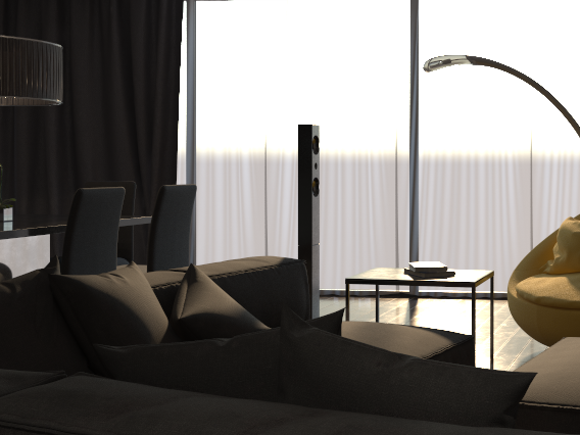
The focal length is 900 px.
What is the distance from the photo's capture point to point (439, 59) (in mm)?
5481

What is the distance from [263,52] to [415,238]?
6.49 feet

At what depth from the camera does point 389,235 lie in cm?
733

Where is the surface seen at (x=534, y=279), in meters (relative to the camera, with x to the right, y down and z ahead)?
(1.42, 0.37, 5.16)

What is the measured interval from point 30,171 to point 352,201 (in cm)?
265

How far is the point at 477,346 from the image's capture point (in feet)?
17.3

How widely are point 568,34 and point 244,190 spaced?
2935mm

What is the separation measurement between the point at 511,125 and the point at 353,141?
130 centimetres

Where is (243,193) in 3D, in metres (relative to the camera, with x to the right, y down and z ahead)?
(-0.37, -0.20, 7.64)

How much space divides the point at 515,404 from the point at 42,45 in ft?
13.4

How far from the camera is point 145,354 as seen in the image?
1.80 metres

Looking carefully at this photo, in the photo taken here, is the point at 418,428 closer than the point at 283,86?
Yes

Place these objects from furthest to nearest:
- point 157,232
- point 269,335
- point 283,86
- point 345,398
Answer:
point 283,86 → point 157,232 → point 269,335 → point 345,398

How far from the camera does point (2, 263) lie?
531cm

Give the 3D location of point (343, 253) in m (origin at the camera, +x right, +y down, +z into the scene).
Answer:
(0.43, 0.30, 7.42)

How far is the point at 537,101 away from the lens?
689cm

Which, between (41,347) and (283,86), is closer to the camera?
(41,347)

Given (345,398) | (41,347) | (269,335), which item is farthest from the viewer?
(41,347)

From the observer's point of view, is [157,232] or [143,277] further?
[157,232]

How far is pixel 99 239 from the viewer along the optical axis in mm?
4594

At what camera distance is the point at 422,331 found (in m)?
3.54

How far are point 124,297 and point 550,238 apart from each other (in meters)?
3.43

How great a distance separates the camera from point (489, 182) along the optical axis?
706cm
